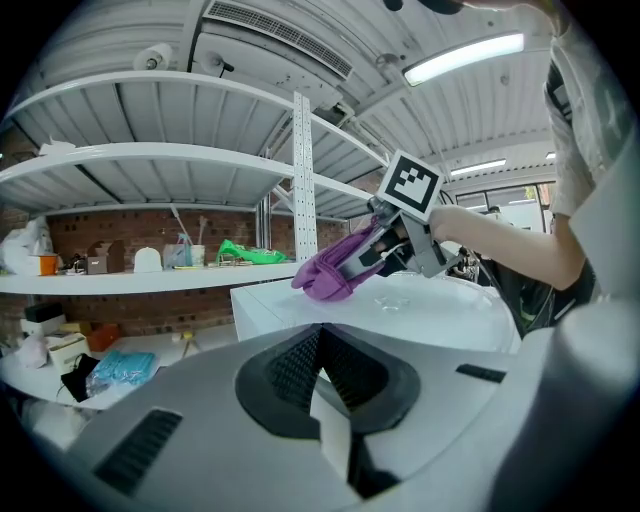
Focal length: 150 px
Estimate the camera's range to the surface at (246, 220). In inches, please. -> about 43.3in
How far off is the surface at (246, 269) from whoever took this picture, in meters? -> about 0.483m
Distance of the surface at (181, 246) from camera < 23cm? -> no
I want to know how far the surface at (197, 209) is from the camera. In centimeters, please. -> about 87.0cm
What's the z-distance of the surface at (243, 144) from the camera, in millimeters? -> about 891mm
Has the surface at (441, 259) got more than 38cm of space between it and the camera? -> no
